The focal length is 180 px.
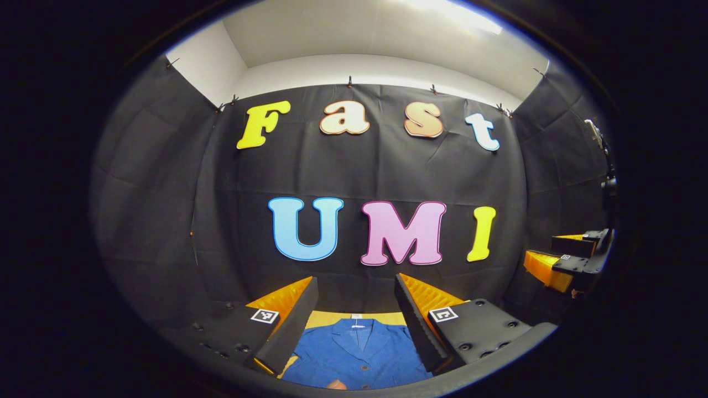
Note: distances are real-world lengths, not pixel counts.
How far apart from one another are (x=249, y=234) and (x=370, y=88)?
3.748 feet

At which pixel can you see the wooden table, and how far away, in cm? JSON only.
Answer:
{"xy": [332, 319], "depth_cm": 66.1}

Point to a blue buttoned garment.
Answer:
(357,356)

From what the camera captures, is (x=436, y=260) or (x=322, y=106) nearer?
(x=436, y=260)

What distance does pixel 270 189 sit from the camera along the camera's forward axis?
2.570 feet

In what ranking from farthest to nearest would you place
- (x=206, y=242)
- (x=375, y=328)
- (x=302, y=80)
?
(x=302, y=80) → (x=206, y=242) → (x=375, y=328)

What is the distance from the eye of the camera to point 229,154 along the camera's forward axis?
2.655 feet

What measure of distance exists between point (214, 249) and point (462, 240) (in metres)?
1.258

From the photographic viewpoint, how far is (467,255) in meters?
0.631

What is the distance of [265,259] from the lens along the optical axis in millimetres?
749

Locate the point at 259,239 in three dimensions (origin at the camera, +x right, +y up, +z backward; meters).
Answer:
(-0.460, -0.204, -0.757)

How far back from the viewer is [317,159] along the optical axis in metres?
0.804

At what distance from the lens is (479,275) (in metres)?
0.586

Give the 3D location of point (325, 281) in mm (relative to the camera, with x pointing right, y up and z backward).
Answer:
(-133, -410, -735)

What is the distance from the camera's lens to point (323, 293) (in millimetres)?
729

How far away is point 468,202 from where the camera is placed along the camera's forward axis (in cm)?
65.7

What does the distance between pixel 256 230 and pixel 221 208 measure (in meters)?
0.283

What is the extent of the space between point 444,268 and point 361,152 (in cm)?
70.9

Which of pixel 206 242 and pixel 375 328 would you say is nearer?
pixel 375 328
